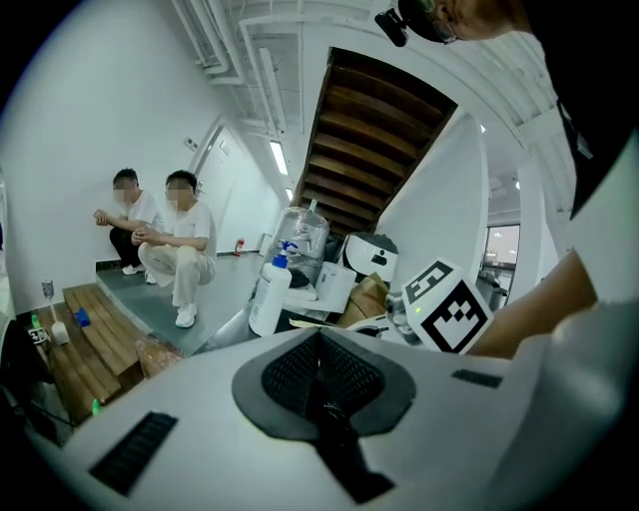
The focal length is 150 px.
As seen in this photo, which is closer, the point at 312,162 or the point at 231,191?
the point at 312,162

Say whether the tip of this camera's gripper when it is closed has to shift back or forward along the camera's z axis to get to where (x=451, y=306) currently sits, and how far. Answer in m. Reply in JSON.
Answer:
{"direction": "back", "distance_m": 0.018}

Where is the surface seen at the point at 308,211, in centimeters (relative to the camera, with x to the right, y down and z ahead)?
(-10.5, -42.0, 145.4)

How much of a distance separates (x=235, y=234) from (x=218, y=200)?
1.08 metres

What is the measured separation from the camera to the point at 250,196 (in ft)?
10.53

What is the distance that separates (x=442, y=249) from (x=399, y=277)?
1.870ft

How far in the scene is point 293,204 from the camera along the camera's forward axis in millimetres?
2353

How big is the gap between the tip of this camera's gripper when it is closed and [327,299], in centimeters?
98.8

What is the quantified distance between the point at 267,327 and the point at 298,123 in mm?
2617

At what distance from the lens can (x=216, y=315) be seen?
43.33 inches

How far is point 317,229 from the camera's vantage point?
143.7cm

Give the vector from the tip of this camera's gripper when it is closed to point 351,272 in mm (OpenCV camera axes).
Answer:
(236, 90, 977)

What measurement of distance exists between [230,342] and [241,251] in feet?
12.49

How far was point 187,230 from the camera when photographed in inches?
33.41

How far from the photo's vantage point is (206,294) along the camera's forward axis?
1319 mm

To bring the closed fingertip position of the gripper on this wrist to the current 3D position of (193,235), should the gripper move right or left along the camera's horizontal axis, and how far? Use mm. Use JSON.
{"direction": "left", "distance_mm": 841}

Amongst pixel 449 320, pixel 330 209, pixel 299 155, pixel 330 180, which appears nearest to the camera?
pixel 449 320

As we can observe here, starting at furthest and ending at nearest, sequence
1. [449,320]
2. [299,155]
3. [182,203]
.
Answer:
[299,155] → [182,203] → [449,320]

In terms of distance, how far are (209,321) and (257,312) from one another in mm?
1108

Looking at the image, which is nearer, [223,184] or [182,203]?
[182,203]

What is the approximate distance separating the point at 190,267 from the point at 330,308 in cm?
96.0

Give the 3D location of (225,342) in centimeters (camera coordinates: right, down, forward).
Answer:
(-16.6, 15.9, 22.0)

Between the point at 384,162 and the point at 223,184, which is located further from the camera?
the point at 223,184

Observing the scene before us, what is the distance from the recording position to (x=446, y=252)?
964 mm

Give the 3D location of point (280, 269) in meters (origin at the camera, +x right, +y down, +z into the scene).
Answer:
(-0.076, 0.032, 0.291)

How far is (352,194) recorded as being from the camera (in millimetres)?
2023

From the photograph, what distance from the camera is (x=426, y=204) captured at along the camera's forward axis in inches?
53.18
